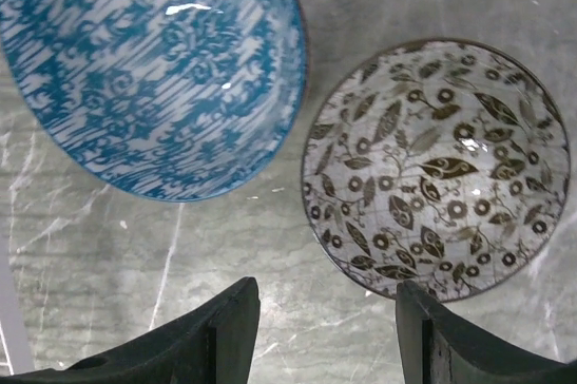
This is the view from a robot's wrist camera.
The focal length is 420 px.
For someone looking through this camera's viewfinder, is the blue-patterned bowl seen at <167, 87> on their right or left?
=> Left.
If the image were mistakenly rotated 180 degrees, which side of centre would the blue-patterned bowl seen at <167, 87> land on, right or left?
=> Right.
